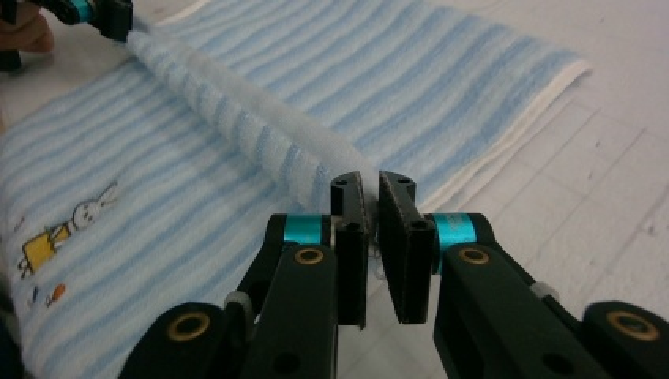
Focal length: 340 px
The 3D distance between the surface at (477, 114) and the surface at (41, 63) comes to 348 millimeters.
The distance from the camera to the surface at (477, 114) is 172 millimeters.
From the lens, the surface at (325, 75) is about 211 millimeters away.
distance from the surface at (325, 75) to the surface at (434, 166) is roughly 95 millimeters
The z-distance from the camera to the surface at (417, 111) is 180 millimeters.
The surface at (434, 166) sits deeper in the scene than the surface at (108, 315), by 33 millimeters.
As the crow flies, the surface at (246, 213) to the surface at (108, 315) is 63 millimeters.
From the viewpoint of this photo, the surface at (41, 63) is 289 millimeters away.
